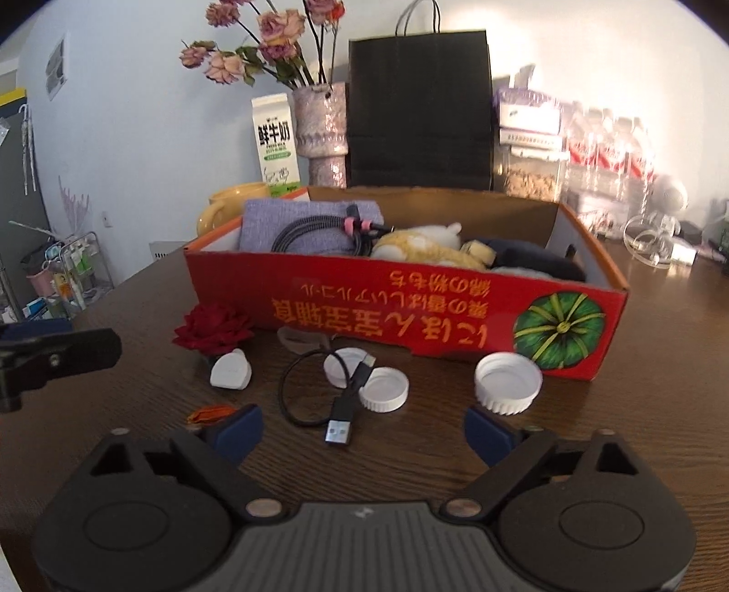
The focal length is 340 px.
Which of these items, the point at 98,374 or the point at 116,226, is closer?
the point at 98,374

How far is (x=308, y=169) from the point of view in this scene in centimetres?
67.2

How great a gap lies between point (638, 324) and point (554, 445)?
0.27 metres

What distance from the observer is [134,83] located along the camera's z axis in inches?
28.99

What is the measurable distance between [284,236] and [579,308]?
0.809ft

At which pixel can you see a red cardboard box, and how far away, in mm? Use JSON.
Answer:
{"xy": [410, 310], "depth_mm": 209}

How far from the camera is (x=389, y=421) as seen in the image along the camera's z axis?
0.614 ft

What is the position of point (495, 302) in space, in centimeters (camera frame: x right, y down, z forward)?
(7.5, -1.5, 18.5)

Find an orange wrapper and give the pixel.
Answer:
[210,415]

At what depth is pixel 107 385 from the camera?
22.2 cm

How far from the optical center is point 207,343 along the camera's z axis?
0.729 feet

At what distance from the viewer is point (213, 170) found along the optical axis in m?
0.83

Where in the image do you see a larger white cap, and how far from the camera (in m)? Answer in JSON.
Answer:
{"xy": [508, 383], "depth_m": 0.183}

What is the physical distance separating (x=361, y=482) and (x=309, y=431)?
0.146 feet

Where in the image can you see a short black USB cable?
(319, 392)

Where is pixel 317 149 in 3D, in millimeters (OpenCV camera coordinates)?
(-89, -336, 567)

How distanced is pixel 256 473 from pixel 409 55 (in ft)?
2.01

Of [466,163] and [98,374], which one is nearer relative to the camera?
[98,374]

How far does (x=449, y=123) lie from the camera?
466 mm

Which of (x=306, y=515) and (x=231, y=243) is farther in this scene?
(x=231, y=243)

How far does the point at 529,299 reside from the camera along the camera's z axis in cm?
17.6
